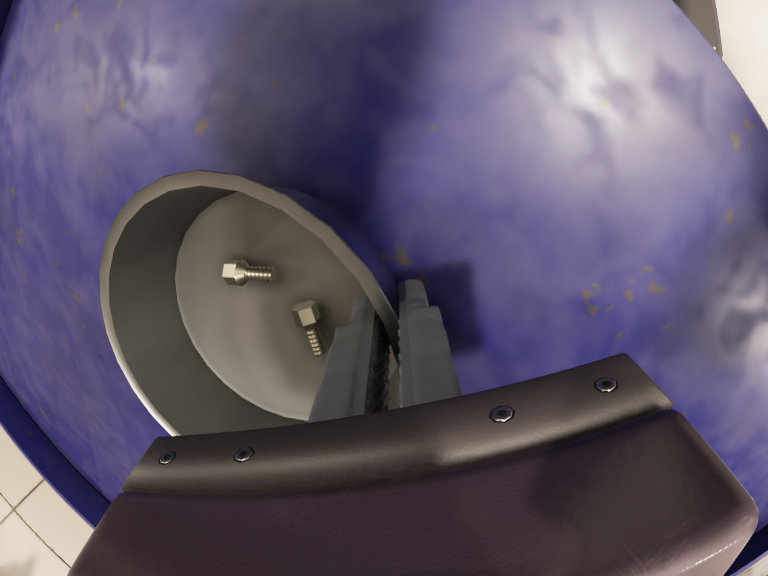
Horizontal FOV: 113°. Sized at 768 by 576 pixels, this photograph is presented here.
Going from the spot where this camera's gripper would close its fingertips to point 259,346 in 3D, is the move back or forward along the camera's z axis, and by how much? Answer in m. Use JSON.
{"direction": "forward", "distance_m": 0.055}

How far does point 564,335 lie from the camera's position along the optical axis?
19.1cm

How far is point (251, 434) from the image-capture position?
7.6 cm

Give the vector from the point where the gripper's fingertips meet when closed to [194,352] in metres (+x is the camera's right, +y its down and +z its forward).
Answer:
(-0.140, 0.037, 0.068)

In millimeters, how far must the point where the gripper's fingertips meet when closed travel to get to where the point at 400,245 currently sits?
32

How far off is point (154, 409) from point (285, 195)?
0.587 feet

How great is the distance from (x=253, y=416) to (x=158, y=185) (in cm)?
17.1

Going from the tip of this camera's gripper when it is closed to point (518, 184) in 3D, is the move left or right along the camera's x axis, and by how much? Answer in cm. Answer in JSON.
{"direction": "right", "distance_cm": 5.8}

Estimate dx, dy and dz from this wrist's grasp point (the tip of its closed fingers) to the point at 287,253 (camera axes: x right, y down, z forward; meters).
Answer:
(-0.058, -0.028, 0.024)

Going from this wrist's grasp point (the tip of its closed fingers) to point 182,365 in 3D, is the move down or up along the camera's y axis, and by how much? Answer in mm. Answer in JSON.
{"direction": "down", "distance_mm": 44}

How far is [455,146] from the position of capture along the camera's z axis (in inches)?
6.68

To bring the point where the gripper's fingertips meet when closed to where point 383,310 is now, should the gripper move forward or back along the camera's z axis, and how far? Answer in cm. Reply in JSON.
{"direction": "back", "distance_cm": 3.9}

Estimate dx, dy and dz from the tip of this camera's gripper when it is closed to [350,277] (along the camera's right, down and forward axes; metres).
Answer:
(-0.022, -0.015, 0.020)

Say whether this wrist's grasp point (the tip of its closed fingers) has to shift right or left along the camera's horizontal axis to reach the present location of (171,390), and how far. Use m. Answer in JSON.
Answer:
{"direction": "left", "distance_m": 0.147}

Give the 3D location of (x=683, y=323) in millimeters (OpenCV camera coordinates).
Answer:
(165, 20, 171)

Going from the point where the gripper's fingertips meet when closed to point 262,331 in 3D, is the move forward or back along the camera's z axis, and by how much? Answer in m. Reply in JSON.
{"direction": "forward", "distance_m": 0.049}

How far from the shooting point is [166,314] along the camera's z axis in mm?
235

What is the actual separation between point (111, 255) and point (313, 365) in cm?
13.6

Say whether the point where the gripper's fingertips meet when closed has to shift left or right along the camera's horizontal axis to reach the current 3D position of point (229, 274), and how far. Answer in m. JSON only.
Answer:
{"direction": "left", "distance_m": 0.090}

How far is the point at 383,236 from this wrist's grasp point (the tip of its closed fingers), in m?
0.037
